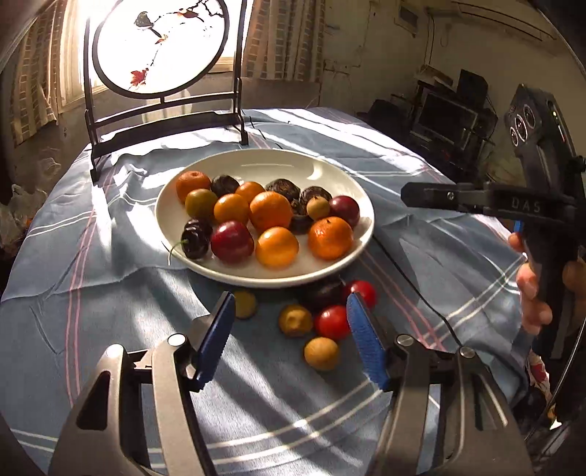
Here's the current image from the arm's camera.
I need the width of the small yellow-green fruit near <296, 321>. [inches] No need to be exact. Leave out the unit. 1
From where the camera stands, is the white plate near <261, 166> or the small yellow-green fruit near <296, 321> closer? small yellow-green fruit
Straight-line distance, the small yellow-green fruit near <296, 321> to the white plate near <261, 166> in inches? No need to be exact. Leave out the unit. 10
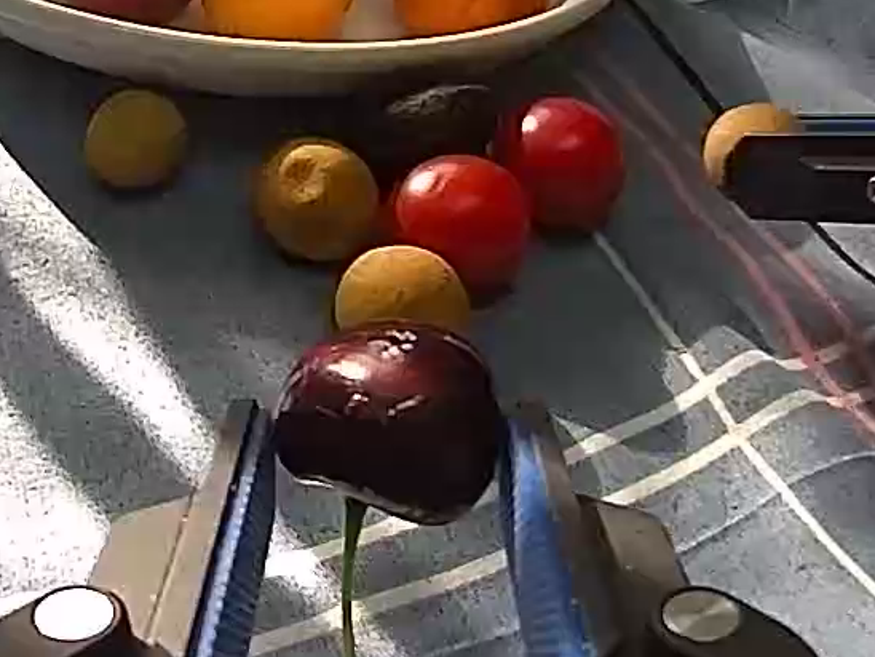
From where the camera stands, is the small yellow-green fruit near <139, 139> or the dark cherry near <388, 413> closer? dark cherry
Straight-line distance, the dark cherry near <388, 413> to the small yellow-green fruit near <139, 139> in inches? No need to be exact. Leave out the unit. 5
